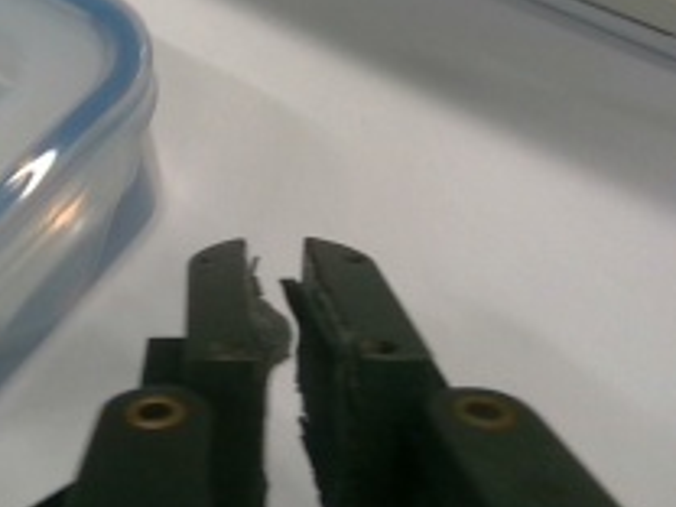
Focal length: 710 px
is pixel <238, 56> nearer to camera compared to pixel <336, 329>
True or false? False.
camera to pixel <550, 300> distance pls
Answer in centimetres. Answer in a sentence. It's roughly 15.8 cm from the lens.
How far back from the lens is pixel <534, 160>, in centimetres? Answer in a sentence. It's 17.5 cm away.
